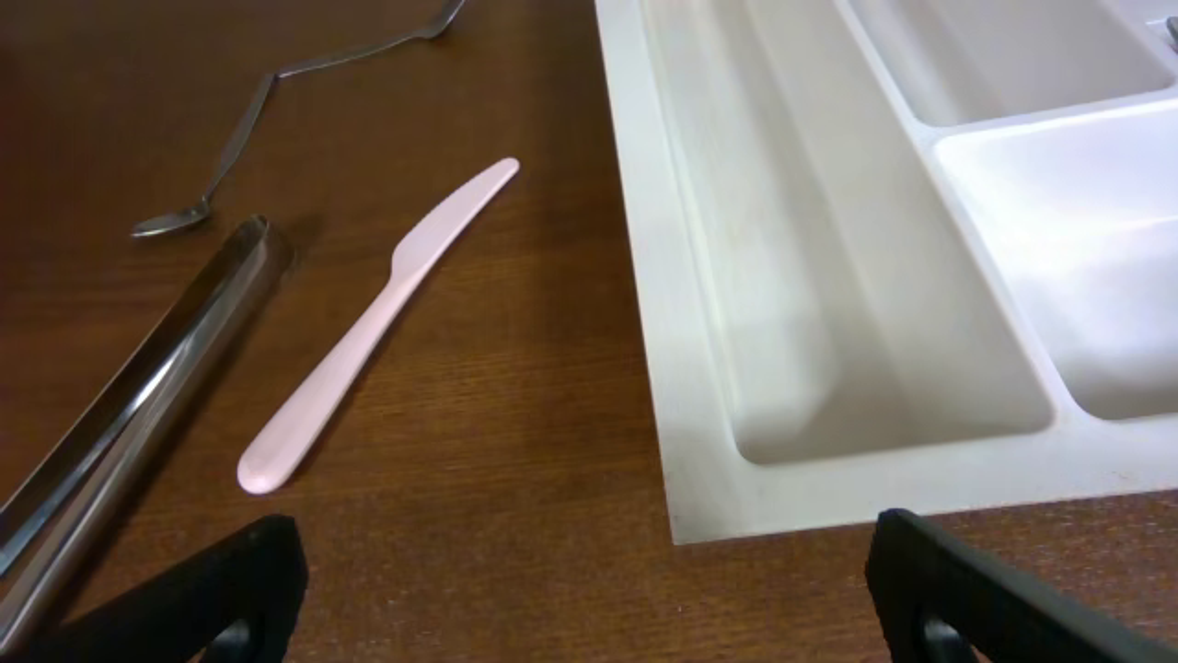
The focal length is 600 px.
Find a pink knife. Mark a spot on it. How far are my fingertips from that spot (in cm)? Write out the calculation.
Where the fingertips would meet: at (585, 545), depth ≈ 9.5 cm
Pink knife: at (284, 441), depth ≈ 21.8 cm
Forward = object depth - fingertip depth = 21.8 - 9.5 = 12.3 cm
Right of the fingertips ≈ -11.2 cm
Down from the fingertips ≈ 0.6 cm
Distance = √(forward² + right² + down²) = √(12.3² + (-11.2)² + 0.6²) = 16.6 cm
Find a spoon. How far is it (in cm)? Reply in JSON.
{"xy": [186, 218], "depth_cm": 29.6}
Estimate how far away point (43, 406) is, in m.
0.252
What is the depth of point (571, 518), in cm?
19.2
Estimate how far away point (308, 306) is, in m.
0.256
